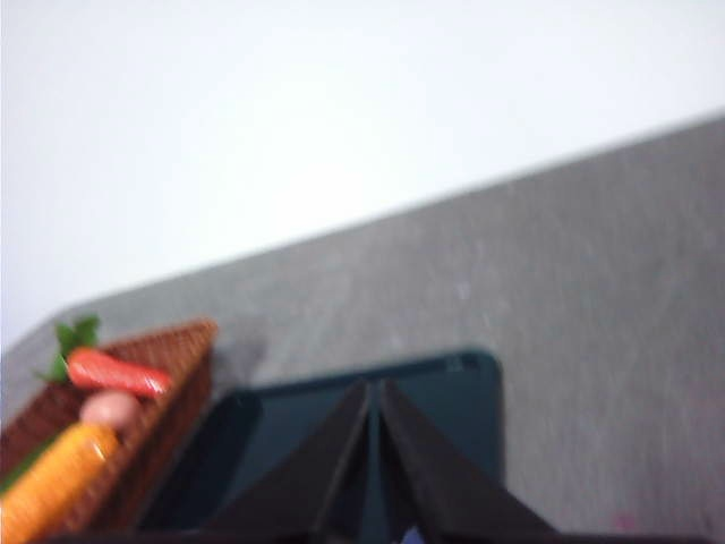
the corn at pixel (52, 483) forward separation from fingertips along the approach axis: 20.7 cm
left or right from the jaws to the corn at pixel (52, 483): left
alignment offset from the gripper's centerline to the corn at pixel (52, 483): 24.8 cm left, 22.6 cm down
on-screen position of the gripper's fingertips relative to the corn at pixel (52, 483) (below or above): above
